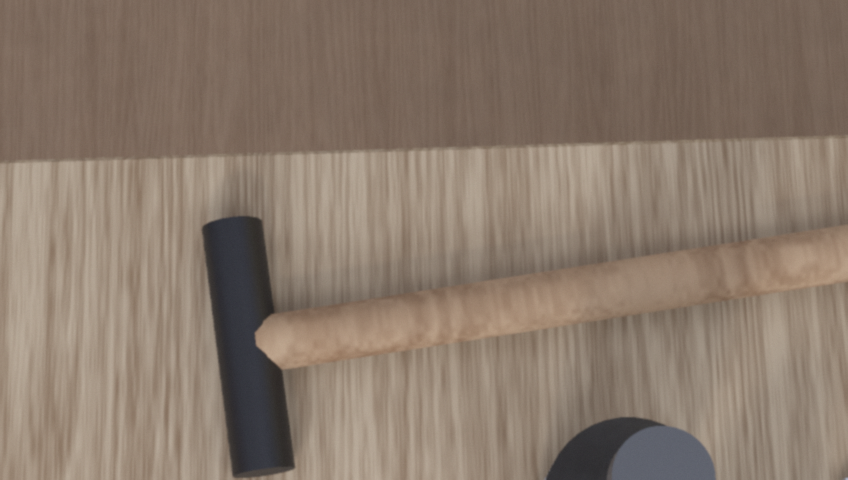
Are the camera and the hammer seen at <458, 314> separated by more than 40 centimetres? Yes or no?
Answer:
yes
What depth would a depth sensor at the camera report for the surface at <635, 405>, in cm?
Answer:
~70.4 centimetres
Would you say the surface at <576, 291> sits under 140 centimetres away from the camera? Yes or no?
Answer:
yes
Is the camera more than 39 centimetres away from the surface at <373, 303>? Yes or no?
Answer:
yes
